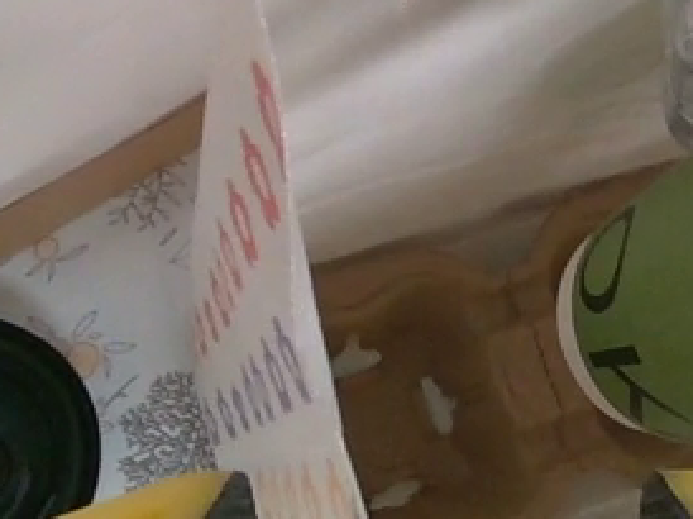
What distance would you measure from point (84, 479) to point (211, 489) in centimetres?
24.7

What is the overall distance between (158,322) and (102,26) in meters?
0.106

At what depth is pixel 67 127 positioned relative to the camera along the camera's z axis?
1.076ft

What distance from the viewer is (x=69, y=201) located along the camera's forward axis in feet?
1.139

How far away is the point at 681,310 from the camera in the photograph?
7.48 inches

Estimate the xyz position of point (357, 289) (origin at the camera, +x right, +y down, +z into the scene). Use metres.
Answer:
(0.004, 0.010, 0.340)

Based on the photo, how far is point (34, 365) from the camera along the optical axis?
324mm

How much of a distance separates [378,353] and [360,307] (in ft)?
0.062

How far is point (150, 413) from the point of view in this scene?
358mm

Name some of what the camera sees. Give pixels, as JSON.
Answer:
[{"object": "bag", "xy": [448, 29]}]

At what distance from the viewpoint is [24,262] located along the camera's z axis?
1.193 ft

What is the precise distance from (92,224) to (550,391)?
175mm

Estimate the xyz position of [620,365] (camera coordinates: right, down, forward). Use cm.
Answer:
(6.3, 2.4, 22.5)

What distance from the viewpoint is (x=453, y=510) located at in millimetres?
341

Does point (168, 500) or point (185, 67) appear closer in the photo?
point (168, 500)

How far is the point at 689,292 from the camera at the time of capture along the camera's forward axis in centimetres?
18.5
